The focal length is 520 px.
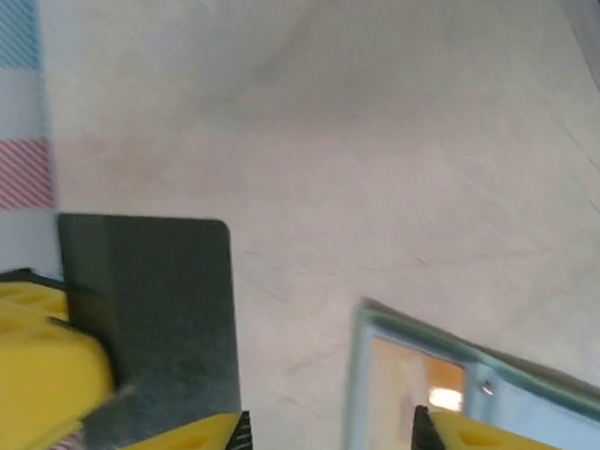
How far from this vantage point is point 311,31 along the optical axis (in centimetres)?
29.5

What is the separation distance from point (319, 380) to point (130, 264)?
22.3 centimetres

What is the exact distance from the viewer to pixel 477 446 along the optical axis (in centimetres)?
7.3

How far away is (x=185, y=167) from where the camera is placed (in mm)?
413

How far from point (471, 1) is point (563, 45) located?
4.6 cm

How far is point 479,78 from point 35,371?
197 mm

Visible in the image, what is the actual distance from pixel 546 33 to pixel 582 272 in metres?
0.094

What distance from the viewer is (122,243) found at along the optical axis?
125 millimetres

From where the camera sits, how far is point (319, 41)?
291mm

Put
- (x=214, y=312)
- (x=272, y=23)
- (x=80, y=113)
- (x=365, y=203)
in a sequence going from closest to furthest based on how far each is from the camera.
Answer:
(x=214, y=312) < (x=365, y=203) < (x=272, y=23) < (x=80, y=113)

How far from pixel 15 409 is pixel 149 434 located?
3.2cm

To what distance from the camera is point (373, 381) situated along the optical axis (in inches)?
11.32

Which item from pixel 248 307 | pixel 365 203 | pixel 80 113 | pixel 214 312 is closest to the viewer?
pixel 214 312

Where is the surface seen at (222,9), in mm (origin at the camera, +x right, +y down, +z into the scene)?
(-52, -144, 355)

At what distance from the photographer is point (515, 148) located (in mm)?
214

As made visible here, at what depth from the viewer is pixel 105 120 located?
51.5 cm

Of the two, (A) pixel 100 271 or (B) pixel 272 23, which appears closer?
(A) pixel 100 271

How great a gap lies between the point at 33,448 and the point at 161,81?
34.5 cm

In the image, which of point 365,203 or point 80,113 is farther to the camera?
point 80,113

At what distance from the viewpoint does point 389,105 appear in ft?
0.851

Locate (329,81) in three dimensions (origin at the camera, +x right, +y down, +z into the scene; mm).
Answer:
(17, -78, 288)

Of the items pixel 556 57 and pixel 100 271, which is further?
pixel 556 57

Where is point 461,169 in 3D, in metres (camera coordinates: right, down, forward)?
(0.073, -0.025, 0.234)
